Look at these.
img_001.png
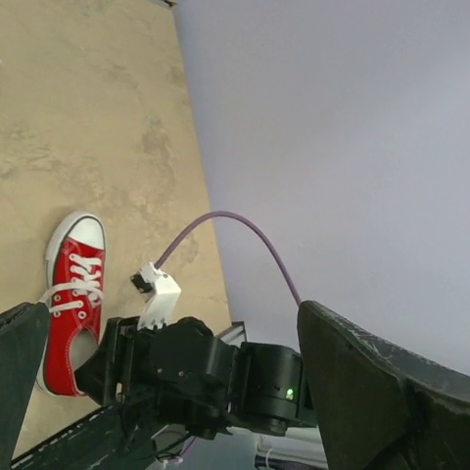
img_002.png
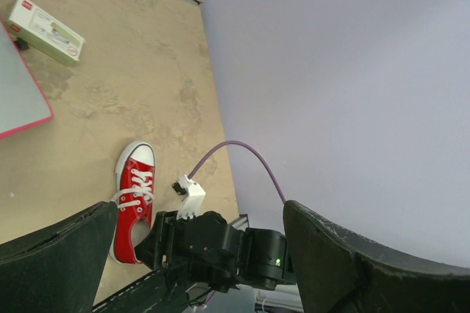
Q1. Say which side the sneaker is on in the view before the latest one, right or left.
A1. left

